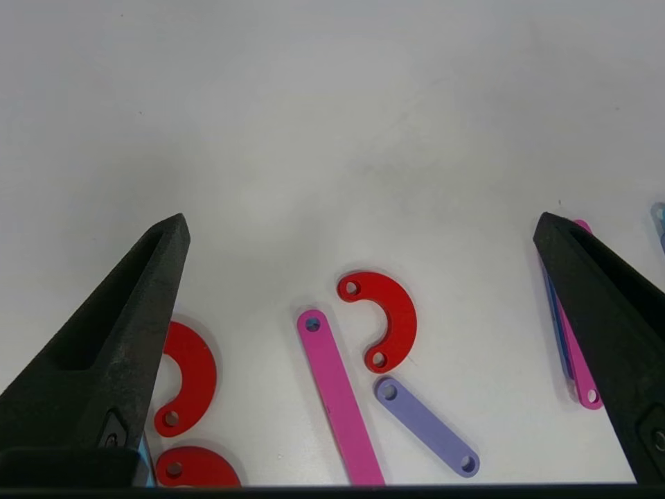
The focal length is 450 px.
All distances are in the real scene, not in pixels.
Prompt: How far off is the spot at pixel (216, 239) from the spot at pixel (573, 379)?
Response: The actual distance between the spot at pixel (573, 379) and the spot at pixel (216, 239) is close to 0.272 m.

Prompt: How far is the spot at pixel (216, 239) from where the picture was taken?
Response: The z-distance from the camera to the spot at pixel (216, 239) is 0.294 m.

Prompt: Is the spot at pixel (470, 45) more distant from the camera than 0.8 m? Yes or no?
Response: no

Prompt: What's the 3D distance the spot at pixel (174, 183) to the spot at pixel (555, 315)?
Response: The spot at pixel (174, 183) and the spot at pixel (555, 315) sit about 0.286 m from each other.

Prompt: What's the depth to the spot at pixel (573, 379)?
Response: Measured from the camera, the spot at pixel (573, 379) is 0.323 m away.

